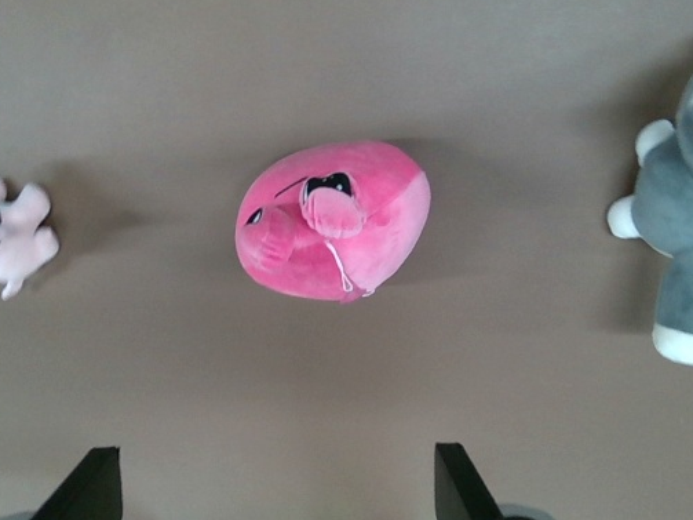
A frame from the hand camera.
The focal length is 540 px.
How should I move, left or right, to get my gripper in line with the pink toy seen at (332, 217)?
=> Right, I think.
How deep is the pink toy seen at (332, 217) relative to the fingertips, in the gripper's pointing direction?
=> It's 22.9 centimetres.
